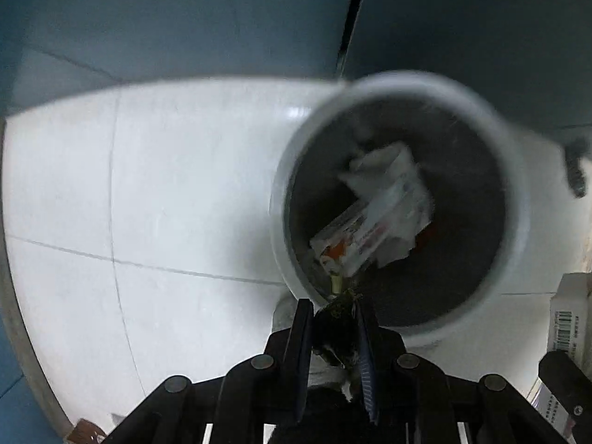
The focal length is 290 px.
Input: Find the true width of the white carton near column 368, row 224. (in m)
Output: 0.052 metres
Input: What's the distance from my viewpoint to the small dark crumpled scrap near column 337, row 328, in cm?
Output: 12.1 centimetres
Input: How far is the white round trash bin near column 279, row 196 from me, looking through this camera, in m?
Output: 0.233 metres
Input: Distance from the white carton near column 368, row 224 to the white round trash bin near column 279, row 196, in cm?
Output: 10.4 centimetres
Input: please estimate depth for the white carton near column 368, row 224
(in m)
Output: 0.298 metres
